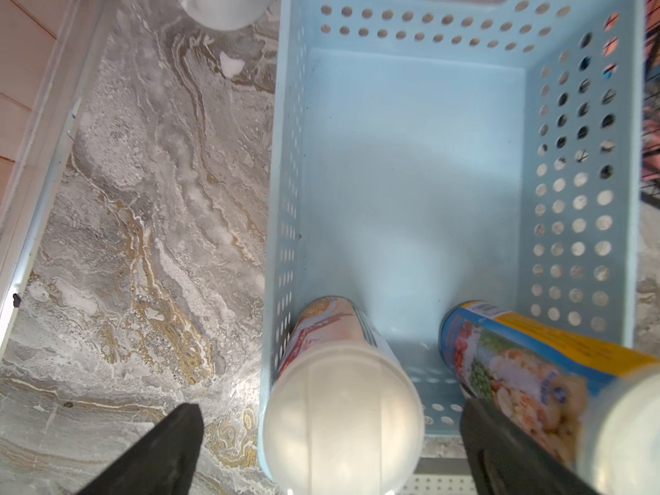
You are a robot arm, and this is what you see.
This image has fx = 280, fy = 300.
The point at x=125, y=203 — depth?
22.9cm.

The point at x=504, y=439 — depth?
7.1cm.

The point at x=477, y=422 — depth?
8.3cm.

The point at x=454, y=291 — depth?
23.6cm.

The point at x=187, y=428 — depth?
8.1cm.

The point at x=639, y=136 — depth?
15.4cm.

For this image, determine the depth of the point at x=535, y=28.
19.8cm.

